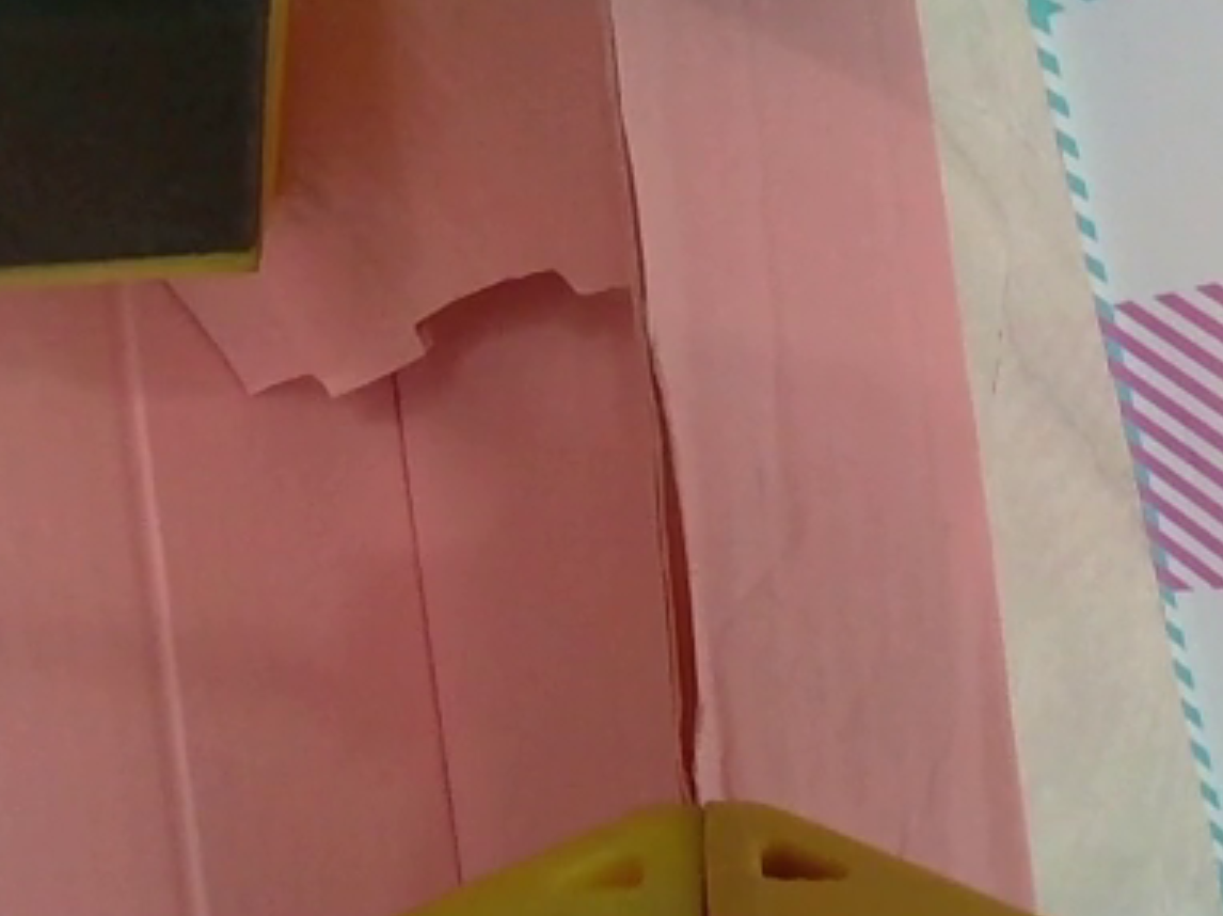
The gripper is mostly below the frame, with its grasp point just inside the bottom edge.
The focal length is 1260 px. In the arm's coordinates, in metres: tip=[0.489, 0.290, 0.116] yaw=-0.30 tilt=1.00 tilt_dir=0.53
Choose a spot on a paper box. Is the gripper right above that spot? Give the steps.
Paper box: at (110, 674)
Going straight down, the gripper lands at: (180, 803)
Error right in the picture ≈ -0.009 m
Error up in the picture ≈ 0.015 m
Picture right, in the arm's axes = (cos(yaw), sin(yaw)) = (cos(-0.30), sin(-0.30)) = (0.955, -0.296)
Picture up, in the arm's axes = (-sin(yaw), cos(yaw)) = (0.296, 0.955)
Move = error right · picture right + error up · picture up = -0.009 · (0.955, -0.296) + 0.015 · (0.296, 0.955) = (-0.004, 0.017) m
New position = tip + move = (0.489, 0.290) + (-0.004, 0.017) = (0.485, 0.307) m
Length of the move = √((-0.004)² + 0.017²) = 0.017 m
Lined up (within 0.02 m)? 0.017 < 0.02, so yes
